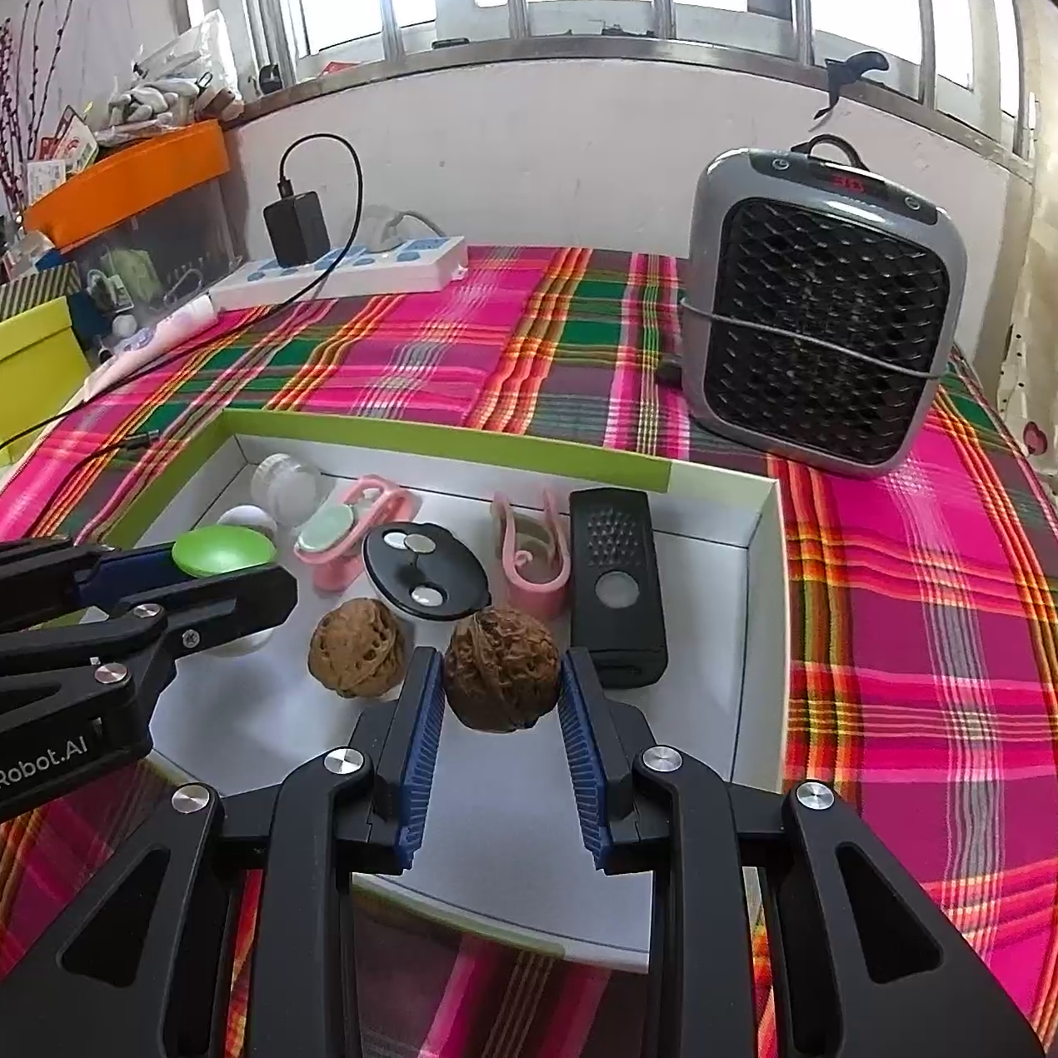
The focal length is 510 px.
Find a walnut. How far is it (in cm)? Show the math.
Location: (501, 661)
Edges: (501, 607), (501, 732)
Apparent size = 732 - 607 = 125 px
True size ≈ 2.9 cm
Distance = focal length · true size / apparent size = 510 · 2.9 / 125 = 11.8 cm
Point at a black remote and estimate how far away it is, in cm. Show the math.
Location: (616, 581)
Edges: (573, 591), (658, 584)
Apparent size = √((658 - 573)² + (591 - 584)²) = 85 px
True size ≈ 2.6 cm
Distance = focal length · true size / apparent size = 510 · 2.6 / 85 = 15.6 cm
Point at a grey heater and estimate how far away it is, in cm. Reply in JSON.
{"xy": [825, 281], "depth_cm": 14.0}
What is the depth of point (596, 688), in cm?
9.9
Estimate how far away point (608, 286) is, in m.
0.351
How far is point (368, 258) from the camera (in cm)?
37.6
